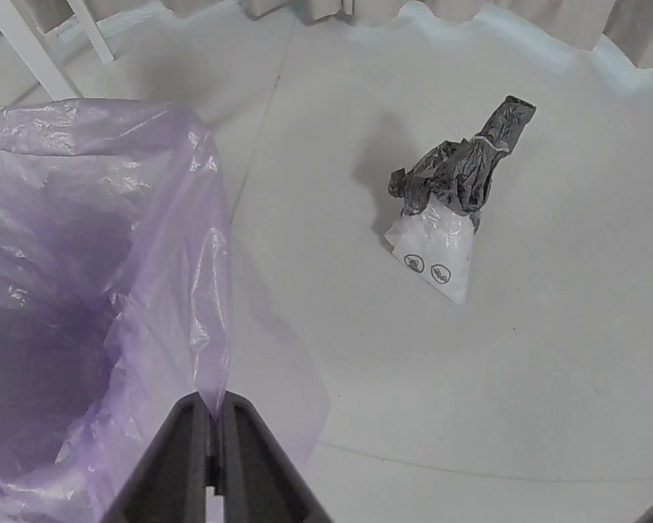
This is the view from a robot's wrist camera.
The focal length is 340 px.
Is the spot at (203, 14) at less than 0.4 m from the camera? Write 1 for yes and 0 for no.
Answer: 0
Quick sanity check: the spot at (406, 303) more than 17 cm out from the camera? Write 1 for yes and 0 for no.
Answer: 1
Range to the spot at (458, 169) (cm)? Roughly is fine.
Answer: Close to 29 cm.
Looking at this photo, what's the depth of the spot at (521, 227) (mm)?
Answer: 440 mm.
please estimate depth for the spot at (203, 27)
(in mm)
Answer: 590 mm, roughly.
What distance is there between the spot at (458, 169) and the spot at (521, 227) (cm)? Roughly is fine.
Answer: Looks like 21 cm.
